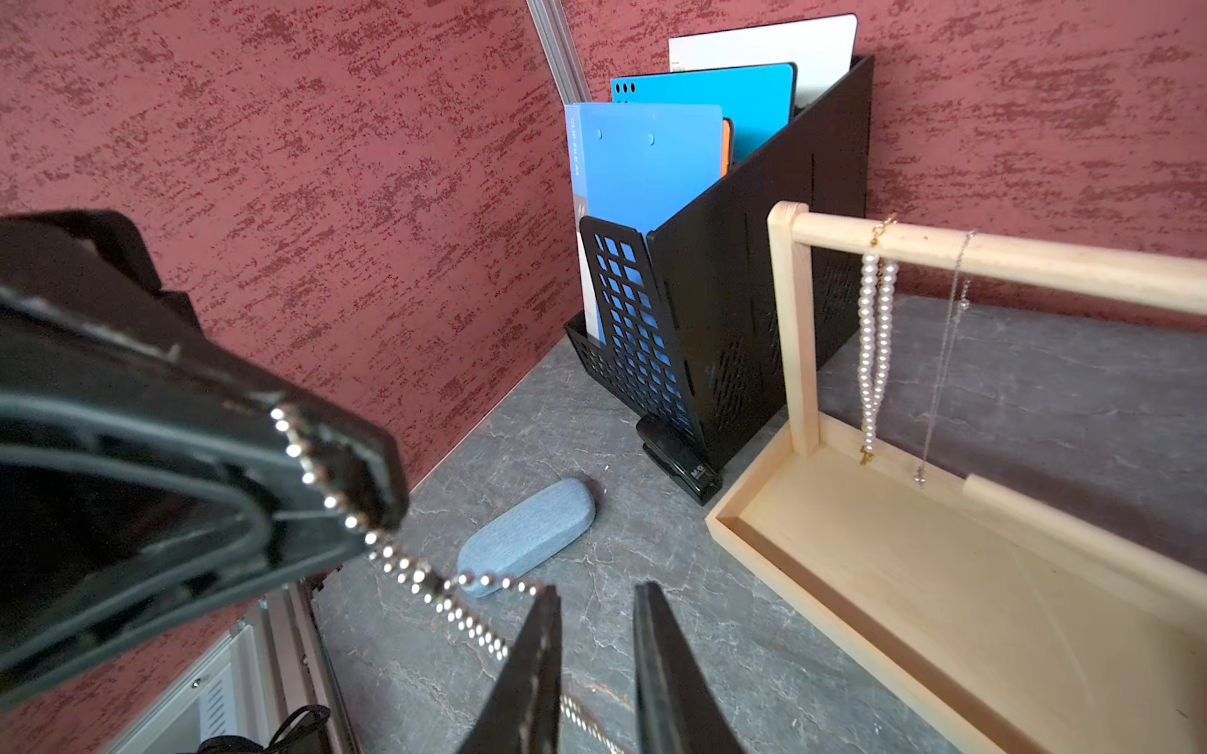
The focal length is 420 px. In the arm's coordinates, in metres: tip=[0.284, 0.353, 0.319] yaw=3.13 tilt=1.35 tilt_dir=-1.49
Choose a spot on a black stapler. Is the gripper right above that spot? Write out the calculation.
Black stapler: at (679, 460)
Going straight down, the gripper lands: below the picture
Gap right in the picture ≈ -0.016 m
Gap up in the picture ≈ 0.235 m
Picture right, in the arm's axes = (cos(yaw), sin(yaw)) = (cos(3.13), sin(3.13)) = (-1.000, 0.012)
Picture up, in the arm's axes = (-sin(yaw), cos(yaw)) = (-0.012, -1.000)
Move = gap right × picture right + gap up × picture up = -0.016 × (-1.000, 0.012) + 0.235 × (-0.012, -1.000) = (0.013, -0.235) m
Target = tip + move = (0.284, 0.353) + (0.013, -0.235) = (0.297, 0.118) m
Distance to move = √(0.013² + (-0.235)²) = 0.235 m
Lined up (within 0.02 m)? 0.235 ≥ 0.02, so no
